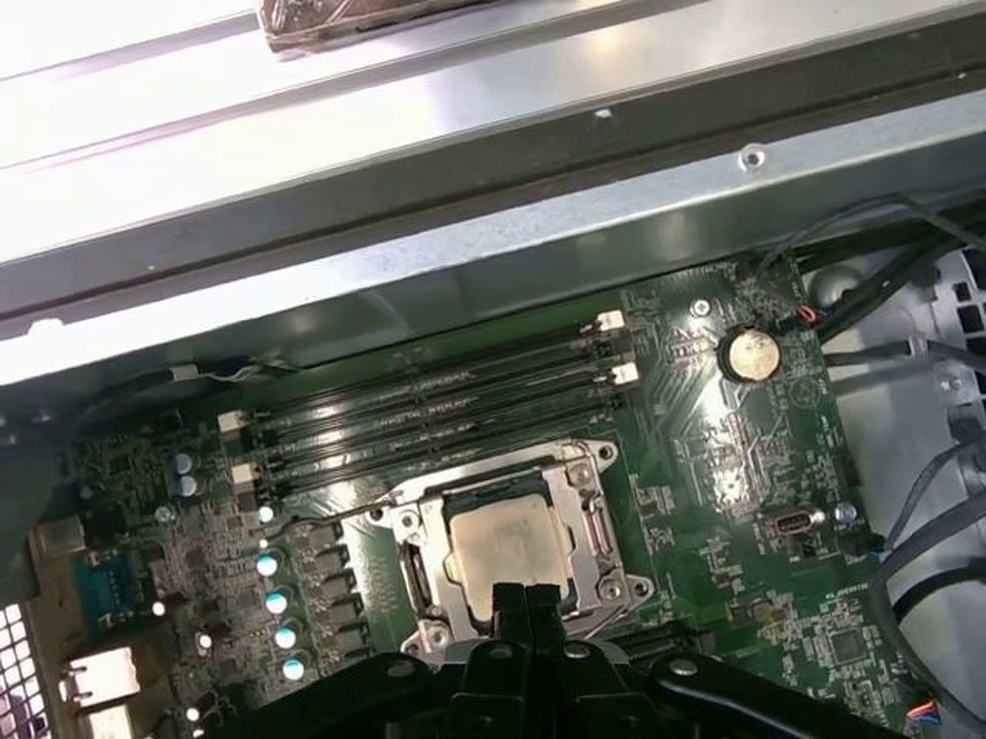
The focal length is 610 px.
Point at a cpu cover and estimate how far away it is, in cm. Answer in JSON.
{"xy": [416, 568], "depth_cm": 23.8}
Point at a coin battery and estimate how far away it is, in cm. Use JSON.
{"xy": [751, 354], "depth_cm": 24.0}
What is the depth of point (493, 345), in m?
0.244
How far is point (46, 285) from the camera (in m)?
0.095
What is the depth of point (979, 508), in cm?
18.8
